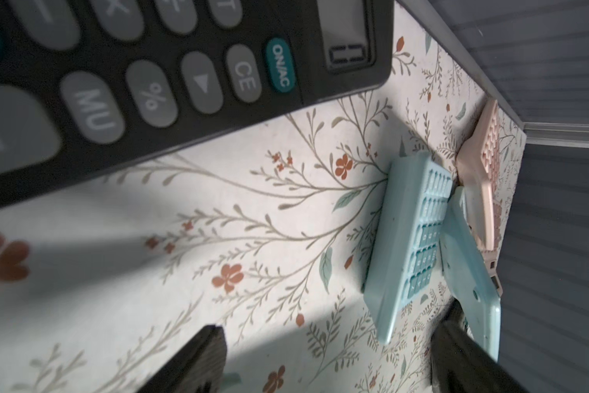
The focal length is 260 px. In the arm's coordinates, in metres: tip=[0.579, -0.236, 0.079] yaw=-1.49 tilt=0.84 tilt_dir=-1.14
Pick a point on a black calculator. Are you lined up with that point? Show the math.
Black calculator: at (156, 48)
Going straight down, the gripper lands at: (247, 278)
Error right in the picture ≈ -0.035 m
Error up in the picture ≈ 0.090 m
Picture right, in the arm's axes = (cos(yaw), sin(yaw)) = (cos(-1.49), sin(-1.49)) = (0.081, -0.997)
Picture up, in the arm's axes = (-sin(yaw), cos(yaw)) = (0.997, 0.081)
Move = error right × picture right + error up × picture up = -0.035 × (0.081, -0.997) + 0.090 × (0.997, 0.081) = (0.087, 0.042) m
New position = tip + move = (0.579, -0.236) + (0.087, 0.042) = (0.666, -0.194) m
Length of the move = √(0.087² + 0.042²) = 0.097 m
Lined up (within 0.02 m)? 0.097 ≥ 0.02, so no
